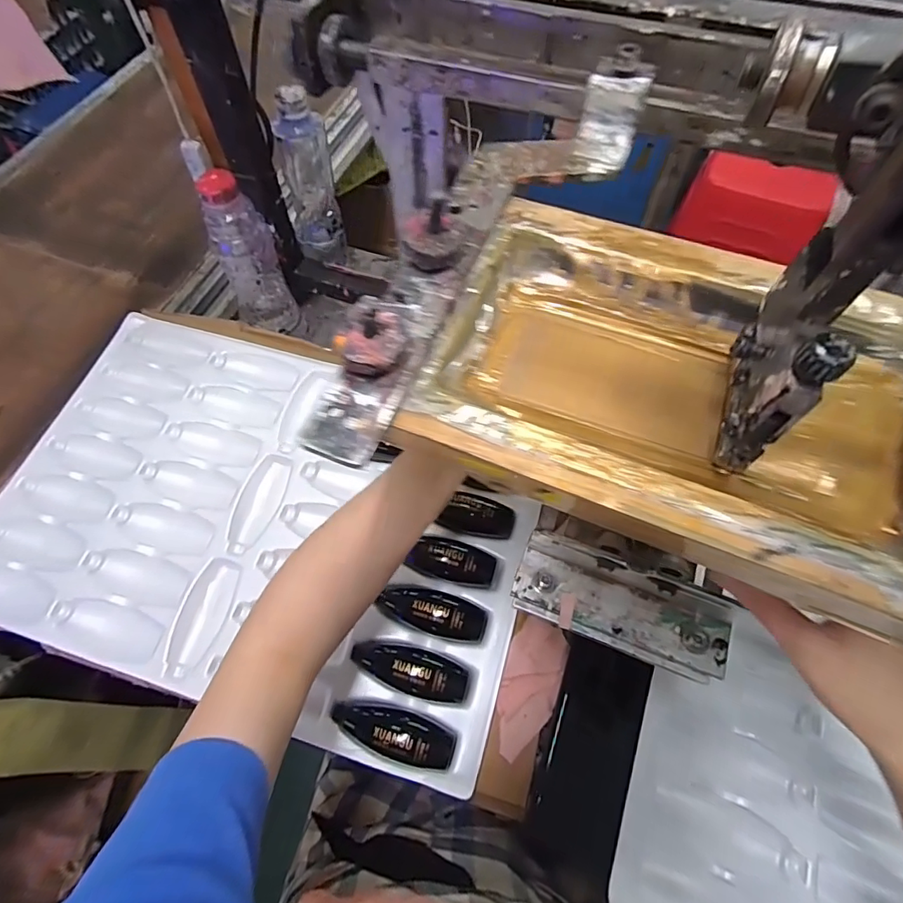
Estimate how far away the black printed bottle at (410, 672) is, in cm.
43.4
